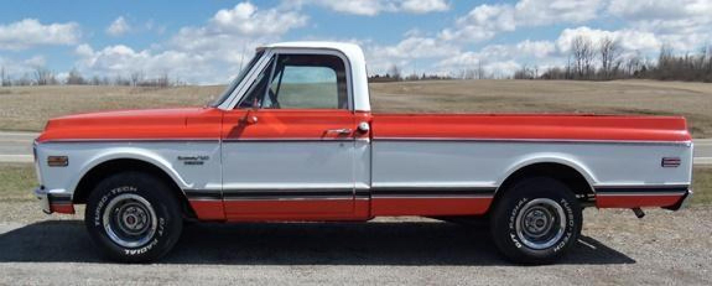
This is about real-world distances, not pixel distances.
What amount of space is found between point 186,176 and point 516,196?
2.78 m

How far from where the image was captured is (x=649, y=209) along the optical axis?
8.36 metres

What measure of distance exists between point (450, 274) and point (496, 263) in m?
0.58

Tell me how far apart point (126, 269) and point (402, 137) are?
99.7 inches

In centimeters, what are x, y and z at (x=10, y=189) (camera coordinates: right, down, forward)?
(-494, 66, 965)

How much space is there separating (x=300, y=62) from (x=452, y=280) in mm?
2240

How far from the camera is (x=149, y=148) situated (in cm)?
555

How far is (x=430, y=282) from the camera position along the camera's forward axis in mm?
5348

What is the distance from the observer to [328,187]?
221 inches

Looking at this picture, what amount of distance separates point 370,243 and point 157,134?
7.57 feet

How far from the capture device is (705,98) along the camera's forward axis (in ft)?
165

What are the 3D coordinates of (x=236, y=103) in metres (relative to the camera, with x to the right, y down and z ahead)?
(-1.01, -0.33, 5.71)

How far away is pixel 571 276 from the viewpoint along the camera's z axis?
555 cm

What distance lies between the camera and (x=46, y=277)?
17.5 ft

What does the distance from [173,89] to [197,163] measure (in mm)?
65680

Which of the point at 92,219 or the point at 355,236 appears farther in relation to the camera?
the point at 355,236

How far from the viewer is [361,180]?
5.63 m

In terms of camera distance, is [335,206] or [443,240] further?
[443,240]

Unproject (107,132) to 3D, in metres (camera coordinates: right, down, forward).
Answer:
(-2.05, -0.08, 5.57)

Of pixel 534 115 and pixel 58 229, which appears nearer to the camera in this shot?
pixel 534 115

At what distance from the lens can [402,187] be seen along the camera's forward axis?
5.65 meters
